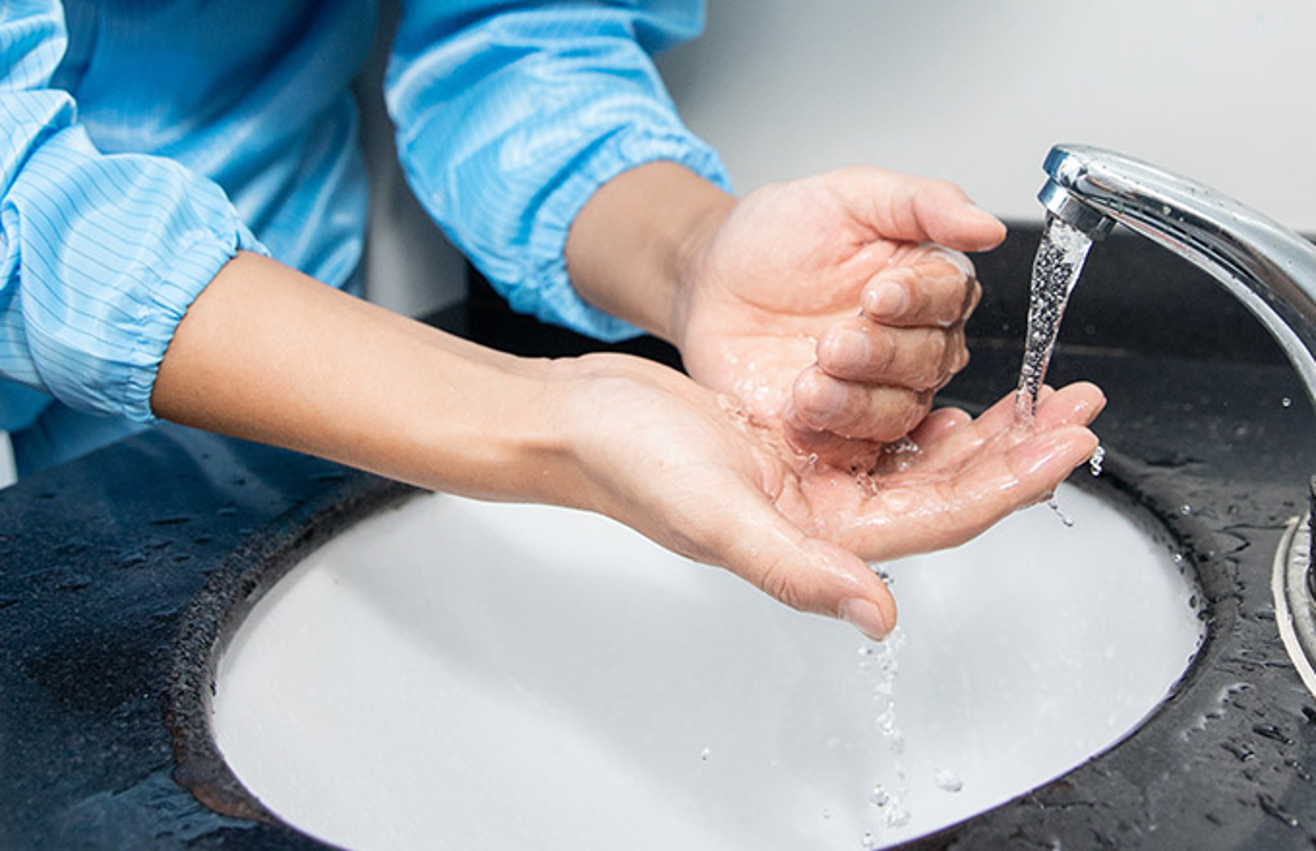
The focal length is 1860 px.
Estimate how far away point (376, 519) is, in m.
0.835
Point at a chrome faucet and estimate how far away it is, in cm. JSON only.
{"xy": [1243, 273], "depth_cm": 63.4}
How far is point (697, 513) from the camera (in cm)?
67.6
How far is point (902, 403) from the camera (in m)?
0.795
